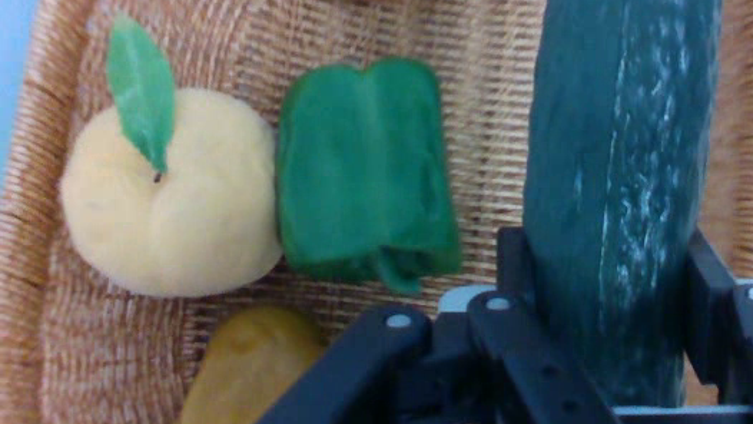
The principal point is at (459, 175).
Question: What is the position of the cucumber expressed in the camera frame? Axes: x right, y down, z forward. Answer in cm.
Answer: 3.0, -2.1, 15.2

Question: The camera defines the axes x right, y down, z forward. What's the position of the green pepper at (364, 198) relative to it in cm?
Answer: -3.3, 0.8, 29.8

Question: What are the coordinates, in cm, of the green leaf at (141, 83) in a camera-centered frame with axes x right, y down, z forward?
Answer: -10.8, -3.1, 29.6

